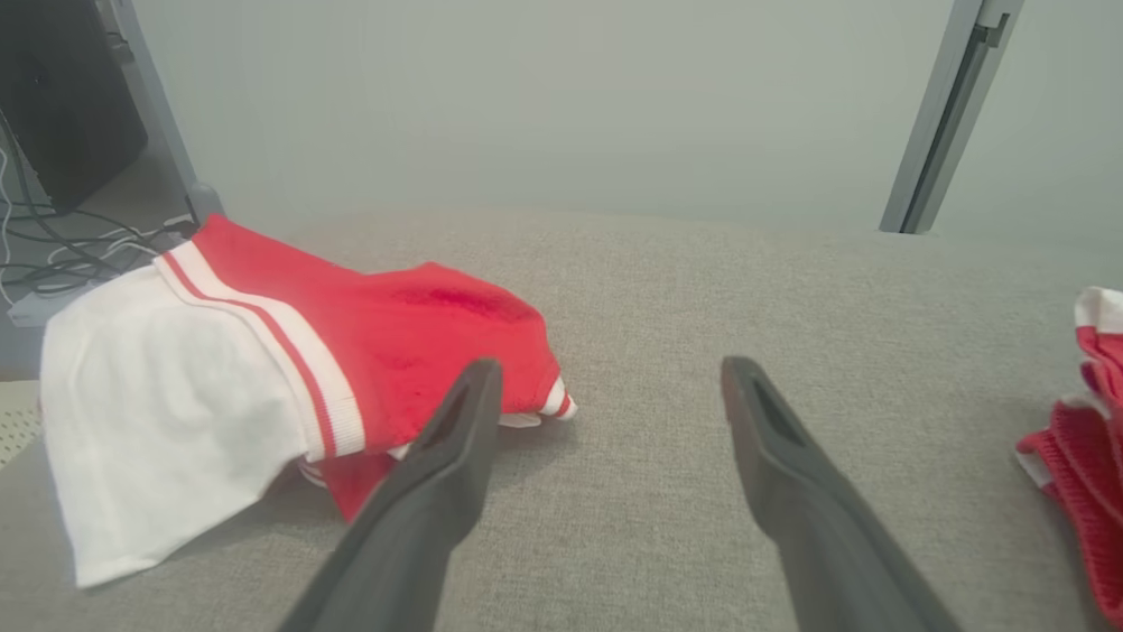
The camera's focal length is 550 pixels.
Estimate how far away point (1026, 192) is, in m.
0.688
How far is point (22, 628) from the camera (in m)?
0.176
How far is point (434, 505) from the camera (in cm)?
7.4
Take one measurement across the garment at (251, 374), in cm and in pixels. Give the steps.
True span ≈ 19.0 cm
Edges: (45, 428), (525, 304)
Apparent span = √((525 − 45)² + (428 − 304)²) = 496 px
